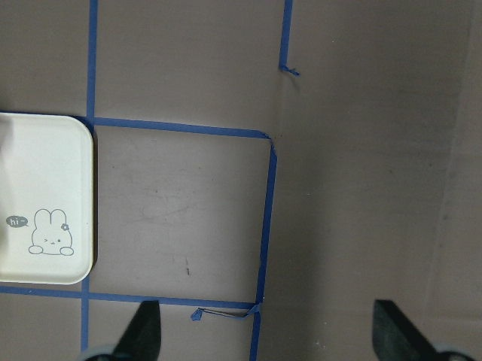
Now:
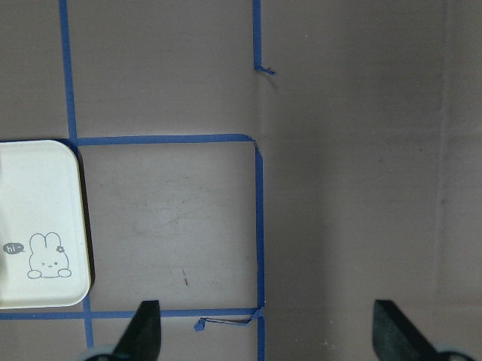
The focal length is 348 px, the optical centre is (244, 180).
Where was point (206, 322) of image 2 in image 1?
[204, 312]
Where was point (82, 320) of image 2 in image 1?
[79, 300]
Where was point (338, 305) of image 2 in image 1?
[334, 308]
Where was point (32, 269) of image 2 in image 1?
[33, 244]
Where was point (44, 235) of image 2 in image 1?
[50, 212]
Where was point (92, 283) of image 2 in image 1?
[93, 264]
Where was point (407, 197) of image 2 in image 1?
[411, 209]
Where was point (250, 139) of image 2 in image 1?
[267, 137]
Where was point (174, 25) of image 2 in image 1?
[204, 15]
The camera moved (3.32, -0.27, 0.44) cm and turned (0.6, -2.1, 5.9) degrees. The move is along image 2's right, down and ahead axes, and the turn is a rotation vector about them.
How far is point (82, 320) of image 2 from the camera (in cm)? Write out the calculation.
Match in image 1: (79, 300)
Lens distortion: small
With the camera's turn undone = (79, 300) rotated by (-0.6, 2.1, -5.9) degrees = (107, 318)
Parallax in x = 107 − 82 = 25 px
Pixels from centre = 107 − 244 = -137 px
Depth = (focal length × move right − pixels from centre × move ahead) / parallax = (348 × 3.32 − (-137) × 0.44) / 25 = (1155.36 − (-60.28)) / 25 = 1215.64 / 25 = 48.6 cm
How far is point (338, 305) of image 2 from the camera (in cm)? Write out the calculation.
Match in image 1: (334, 308)
Lens distortion: small
With the camera's turn undone = (334, 308) rotated by (-0.6, 2.1, -5.9) degrees = (361, 303)
Parallax in x = 361 − 338 = 23 px
Pixels from centre = 361 − 244 = 117 px
Depth = (focal length × move right − pixels from centre × move ahead) / parallax = (348 × 3.32 − 117 × 0.44) / 23 = (1155.36 − 51.48) / 23 = 1103.88 / 23 = 48.0 cm
